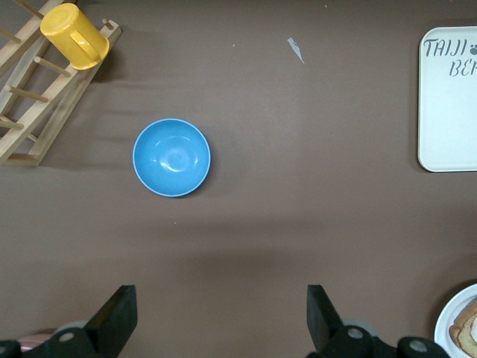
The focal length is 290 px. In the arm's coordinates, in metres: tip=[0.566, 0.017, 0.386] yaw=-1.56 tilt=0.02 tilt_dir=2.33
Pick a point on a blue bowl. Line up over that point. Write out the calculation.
Blue bowl: pixel (171, 152)
Where the gripper would land: (238, 194)
Offset right in the image ≈ -0.121 m
Offset up in the image ≈ 0.083 m
Image right, in the arm's axes = (cos(yaw), sin(yaw)) = (cos(-1.56), sin(-1.56)) = (0.011, -1.000)
Image up, in the arm's axes = (-sin(yaw), cos(yaw)) = (1.000, 0.011)
Move = offset right × image right + offset up × image up = -0.121 × (0.011, -1.000) + 0.083 × (1.000, 0.011) = (0.082, 0.122) m
Target = tip + move = (0.566, 0.017) + (0.082, 0.122) = (0.648, 0.139) m
Length of the move = √(0.082² + 0.122²) = 0.147 m
Lined up before moving (within 0.02 m)? 0.147 ≥ 0.02, so no
